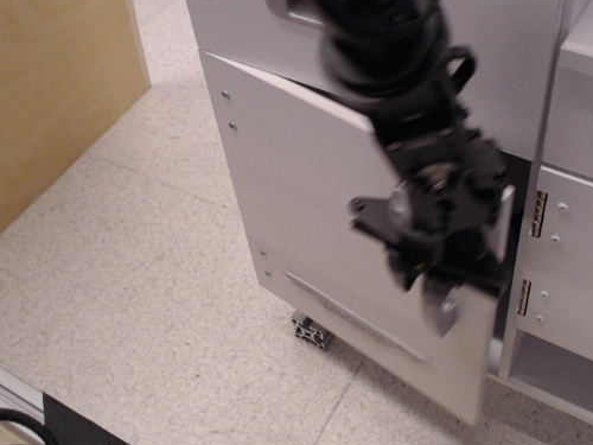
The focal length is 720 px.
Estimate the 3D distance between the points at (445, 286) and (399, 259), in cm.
3.2
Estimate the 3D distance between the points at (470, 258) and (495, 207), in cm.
7.2
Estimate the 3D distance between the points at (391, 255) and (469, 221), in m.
0.092
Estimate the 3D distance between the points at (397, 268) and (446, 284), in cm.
3.5
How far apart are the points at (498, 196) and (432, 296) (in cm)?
12.6
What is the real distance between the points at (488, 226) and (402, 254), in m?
0.084
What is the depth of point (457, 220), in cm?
34.6
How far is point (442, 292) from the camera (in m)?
0.434
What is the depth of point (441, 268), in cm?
42.3
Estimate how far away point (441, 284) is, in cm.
42.3
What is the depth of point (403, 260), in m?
0.430
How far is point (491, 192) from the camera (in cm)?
34.4
